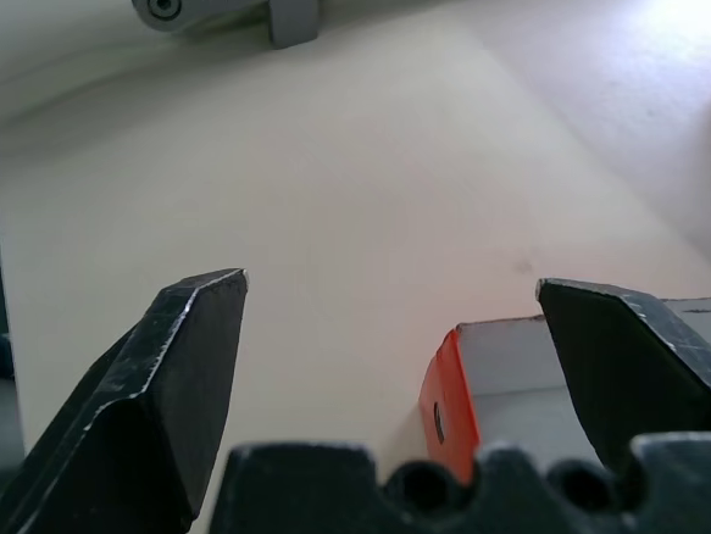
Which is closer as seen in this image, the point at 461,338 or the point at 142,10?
the point at 461,338

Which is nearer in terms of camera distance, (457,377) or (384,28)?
(457,377)

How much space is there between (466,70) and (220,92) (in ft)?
0.579

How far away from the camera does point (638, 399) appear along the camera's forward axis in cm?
7.0

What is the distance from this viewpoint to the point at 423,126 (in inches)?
12.41

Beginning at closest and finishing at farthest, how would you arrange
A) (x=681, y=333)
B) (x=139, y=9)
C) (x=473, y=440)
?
1. (x=681, y=333)
2. (x=473, y=440)
3. (x=139, y=9)

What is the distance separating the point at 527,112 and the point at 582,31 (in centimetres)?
12.3

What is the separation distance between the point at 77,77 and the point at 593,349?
0.368 m

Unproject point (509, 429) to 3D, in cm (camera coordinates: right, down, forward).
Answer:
(6.7, 7.1, 20.7)

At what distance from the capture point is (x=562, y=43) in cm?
37.3

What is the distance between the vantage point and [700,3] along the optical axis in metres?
0.414

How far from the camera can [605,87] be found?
1.129 feet

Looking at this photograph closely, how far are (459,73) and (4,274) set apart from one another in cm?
30.9

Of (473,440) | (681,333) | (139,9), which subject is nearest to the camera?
(681,333)

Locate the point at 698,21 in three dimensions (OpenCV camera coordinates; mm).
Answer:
(289, -207, 397)

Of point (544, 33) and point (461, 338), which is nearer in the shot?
point (461, 338)

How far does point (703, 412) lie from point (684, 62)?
41.0 centimetres

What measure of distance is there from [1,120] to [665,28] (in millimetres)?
497

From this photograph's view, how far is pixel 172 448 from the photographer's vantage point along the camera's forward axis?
62 mm

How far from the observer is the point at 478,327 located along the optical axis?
154 millimetres

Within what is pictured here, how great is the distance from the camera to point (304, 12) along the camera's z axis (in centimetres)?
34.5

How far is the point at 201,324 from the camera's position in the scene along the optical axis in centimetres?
7.5

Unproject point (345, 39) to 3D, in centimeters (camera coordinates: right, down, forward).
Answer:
(-0.7, -17.3, 36.5)
